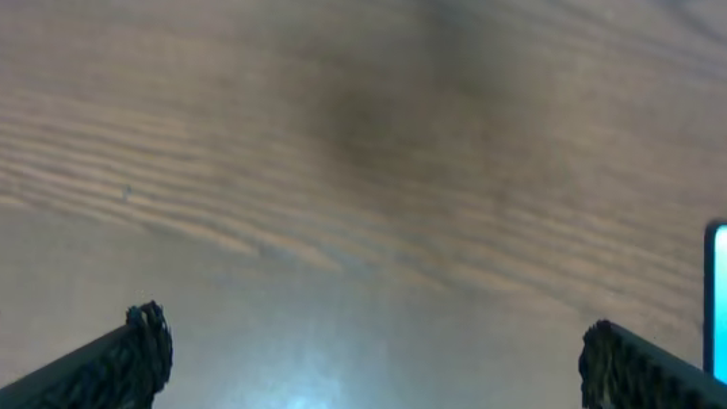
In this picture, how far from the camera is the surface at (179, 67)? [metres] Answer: Somewhere near 0.320 metres.
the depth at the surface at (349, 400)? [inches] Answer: Looks like 11.2 inches.
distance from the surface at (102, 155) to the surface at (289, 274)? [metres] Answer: Around 0.157 metres.
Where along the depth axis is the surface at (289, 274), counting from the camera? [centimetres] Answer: 29.7 centimetres.
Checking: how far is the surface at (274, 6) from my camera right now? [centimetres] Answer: 32.7 centimetres.
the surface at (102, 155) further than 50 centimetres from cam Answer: No.
